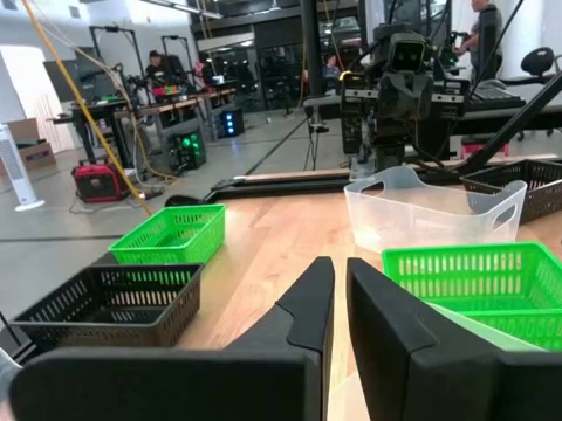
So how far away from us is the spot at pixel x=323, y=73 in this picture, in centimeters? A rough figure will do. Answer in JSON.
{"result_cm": 110}
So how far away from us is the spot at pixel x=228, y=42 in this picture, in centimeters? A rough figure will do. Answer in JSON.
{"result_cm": 452}
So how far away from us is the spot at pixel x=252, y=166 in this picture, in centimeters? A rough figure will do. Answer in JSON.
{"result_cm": 355}
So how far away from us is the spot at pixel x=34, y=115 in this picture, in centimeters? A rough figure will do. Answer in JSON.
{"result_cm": 471}
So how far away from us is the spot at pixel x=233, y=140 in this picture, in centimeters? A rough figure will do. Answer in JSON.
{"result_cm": 495}
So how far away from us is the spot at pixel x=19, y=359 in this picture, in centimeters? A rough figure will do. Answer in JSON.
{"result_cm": 37}
